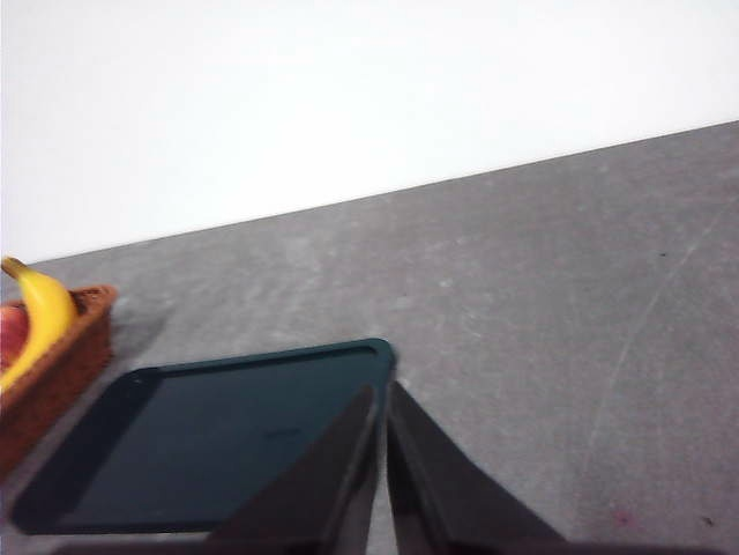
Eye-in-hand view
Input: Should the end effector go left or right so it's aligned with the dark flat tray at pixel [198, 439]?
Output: left
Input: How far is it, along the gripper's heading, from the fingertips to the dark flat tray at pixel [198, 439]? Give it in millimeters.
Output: roughly 213 millimeters
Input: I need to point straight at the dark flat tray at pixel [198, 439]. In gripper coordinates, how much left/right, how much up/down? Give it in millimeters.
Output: left: 134 millimeters, down: 181 millimeters
